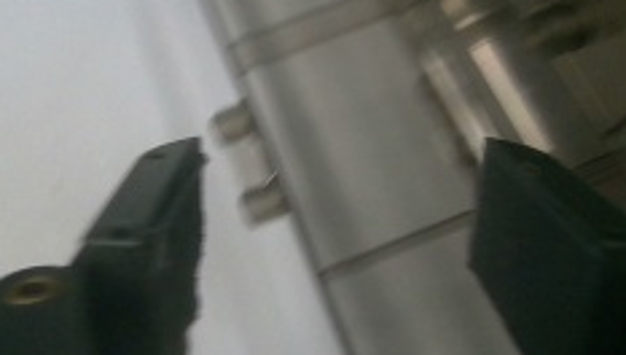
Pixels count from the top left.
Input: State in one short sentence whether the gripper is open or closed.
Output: The gripper is open.
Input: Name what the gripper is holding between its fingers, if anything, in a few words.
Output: Nothing is held
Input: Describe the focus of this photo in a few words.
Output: Blurry and soft
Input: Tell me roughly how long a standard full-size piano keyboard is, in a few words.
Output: About 1.2 metres
Input: Compute the norm of the vector from pixel x=511, y=173 to the spot at x=248, y=160. In millimetres, please.
Output: 134
